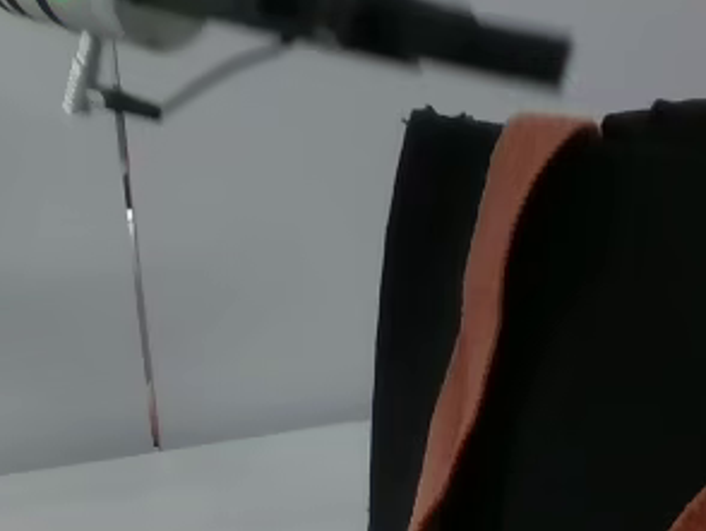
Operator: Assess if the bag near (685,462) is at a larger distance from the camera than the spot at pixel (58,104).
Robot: No
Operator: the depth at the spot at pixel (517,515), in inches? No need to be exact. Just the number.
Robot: 12
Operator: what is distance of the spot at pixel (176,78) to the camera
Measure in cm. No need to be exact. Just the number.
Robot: 83
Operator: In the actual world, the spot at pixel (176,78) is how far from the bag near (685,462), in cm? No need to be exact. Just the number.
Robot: 59
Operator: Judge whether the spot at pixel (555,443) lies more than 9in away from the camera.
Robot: Yes
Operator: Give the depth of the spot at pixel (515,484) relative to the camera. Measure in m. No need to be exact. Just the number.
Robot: 0.31
